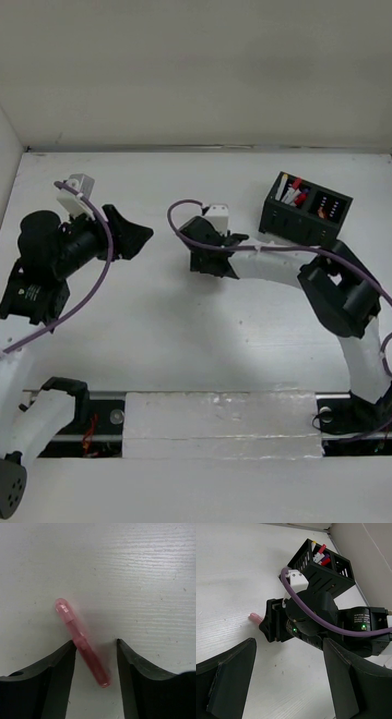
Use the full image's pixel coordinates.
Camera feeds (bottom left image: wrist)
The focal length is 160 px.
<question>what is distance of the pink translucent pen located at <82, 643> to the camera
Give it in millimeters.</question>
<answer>approx. 148 mm</answer>
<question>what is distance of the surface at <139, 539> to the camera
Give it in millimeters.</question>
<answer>approx. 136 mm</answer>
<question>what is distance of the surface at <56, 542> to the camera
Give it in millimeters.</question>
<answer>approx. 142 mm</answer>
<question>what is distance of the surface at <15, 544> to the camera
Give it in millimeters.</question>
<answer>approx. 146 mm</answer>
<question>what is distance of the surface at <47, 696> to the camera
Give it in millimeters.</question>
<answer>approx. 75 mm</answer>
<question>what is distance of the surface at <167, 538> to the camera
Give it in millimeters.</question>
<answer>approx. 134 mm</answer>
